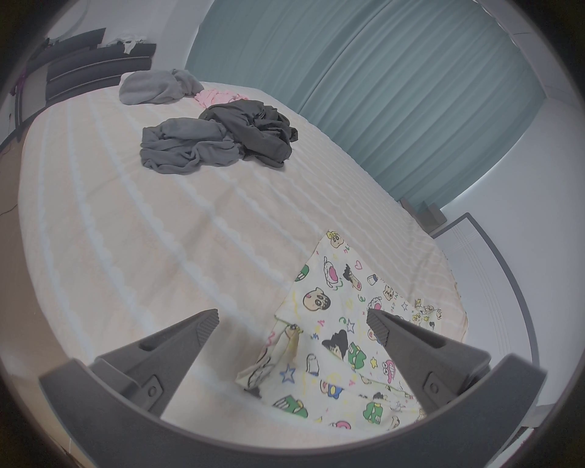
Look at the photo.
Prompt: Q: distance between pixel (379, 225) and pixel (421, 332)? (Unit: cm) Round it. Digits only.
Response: 61

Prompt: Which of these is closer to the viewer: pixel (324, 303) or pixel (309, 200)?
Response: pixel (324, 303)

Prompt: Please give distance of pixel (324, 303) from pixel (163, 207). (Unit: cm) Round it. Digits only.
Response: 28

